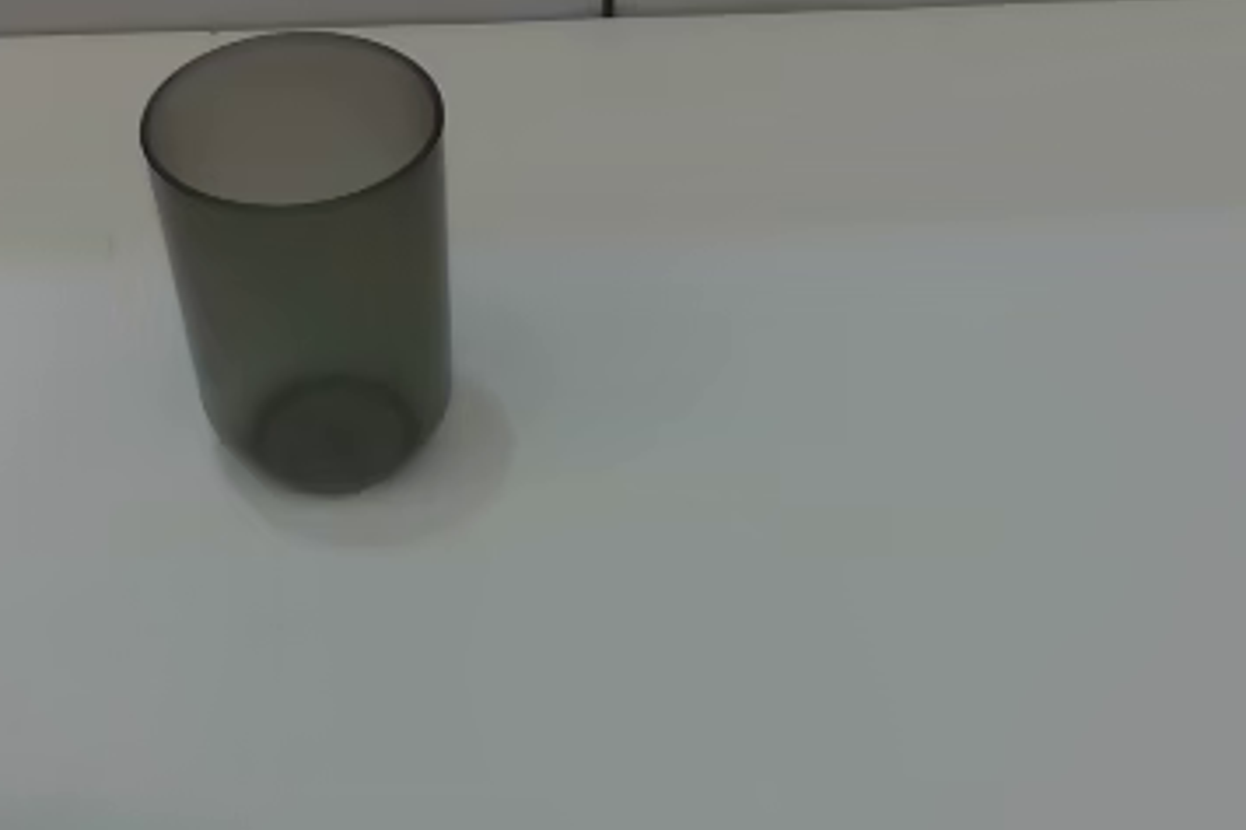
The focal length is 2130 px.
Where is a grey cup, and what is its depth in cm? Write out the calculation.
Pixel: (288, 141)
Edges: (289, 33), (302, 488)
Size in pixels = √((302 - 289)² + (488 - 33)²) = 455 px
Actual size ≈ 11.5 cm
Depth = focal length × actual size / size in pixels = 2130 × 11.5 / 455 = 53.8 cm
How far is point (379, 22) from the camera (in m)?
0.722
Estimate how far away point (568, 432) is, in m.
0.576
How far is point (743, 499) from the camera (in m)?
0.559
